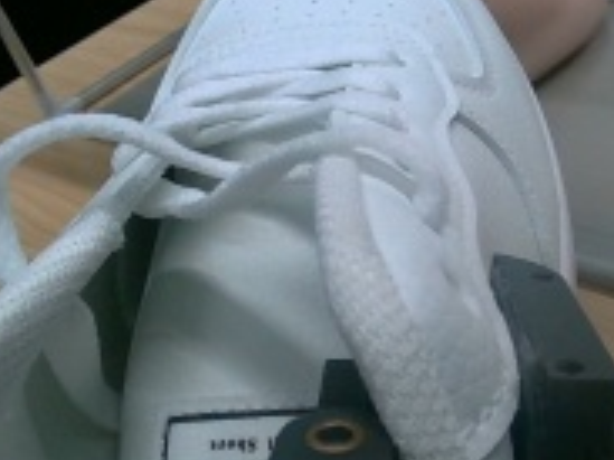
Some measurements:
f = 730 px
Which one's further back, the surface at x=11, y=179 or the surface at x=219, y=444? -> surface at x=11, y=179
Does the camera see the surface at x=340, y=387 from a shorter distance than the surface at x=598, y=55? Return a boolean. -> true
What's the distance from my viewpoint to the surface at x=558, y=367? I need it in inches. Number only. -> 3.0
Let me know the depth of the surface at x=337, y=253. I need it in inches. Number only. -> 3.3
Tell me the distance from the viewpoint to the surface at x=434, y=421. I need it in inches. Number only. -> 2.9
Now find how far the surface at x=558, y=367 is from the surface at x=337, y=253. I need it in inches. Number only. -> 1.1
